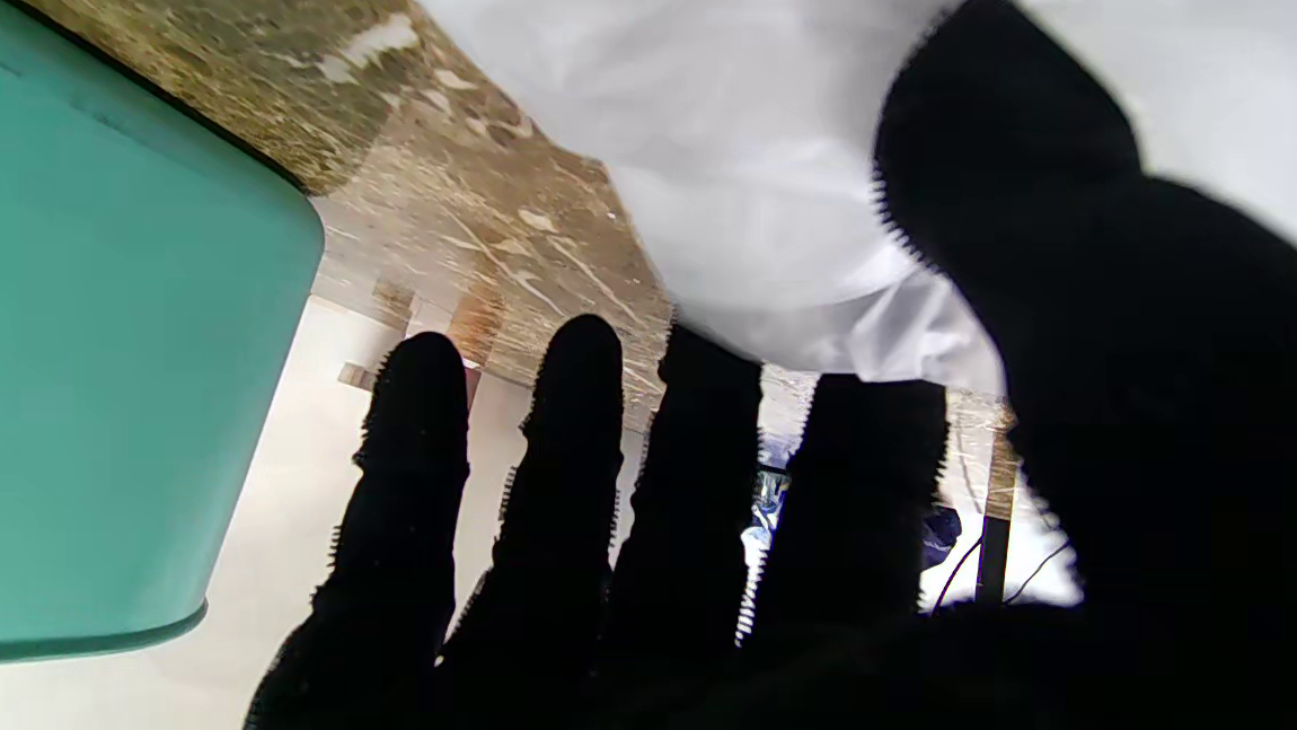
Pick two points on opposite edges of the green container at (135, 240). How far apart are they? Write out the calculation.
Real span ≈ 16.0 cm
Opposite edges: (135, 81), (135, 647)
Apparent span = 647 − 81 = 566 px
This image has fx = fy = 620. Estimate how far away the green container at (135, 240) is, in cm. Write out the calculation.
Depth = focal length × real span / apparent span = 620 × 16.0 / 566 = 17.5 cm
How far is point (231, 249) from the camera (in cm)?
19.4
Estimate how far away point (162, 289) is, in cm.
17.7
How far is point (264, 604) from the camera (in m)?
0.532
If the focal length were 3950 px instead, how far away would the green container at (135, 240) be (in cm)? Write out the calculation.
Depth = focal length × real span / apparent span = 3950 × 16.0 / 566 = 111.7 cm
